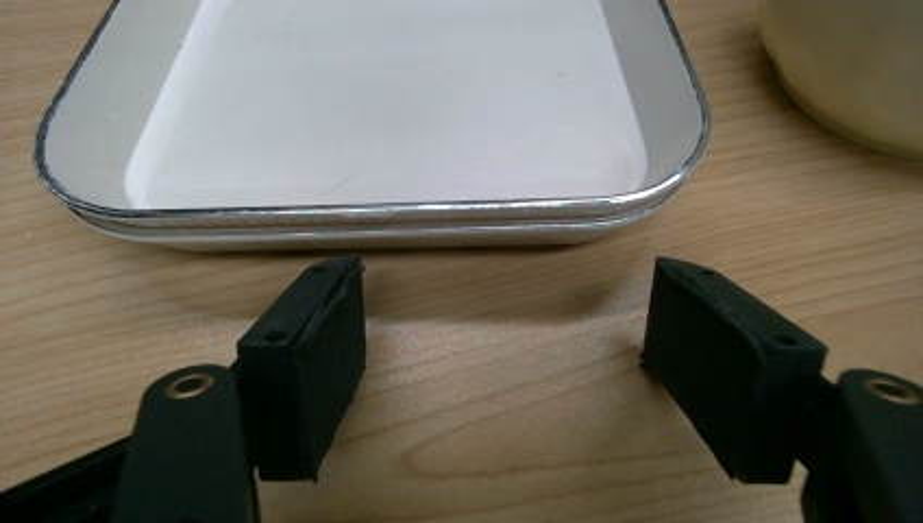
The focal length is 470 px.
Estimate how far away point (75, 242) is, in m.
0.12
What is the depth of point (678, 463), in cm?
9.5
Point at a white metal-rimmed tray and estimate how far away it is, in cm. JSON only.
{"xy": [264, 125], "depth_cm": 13.6}
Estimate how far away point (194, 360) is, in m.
0.10
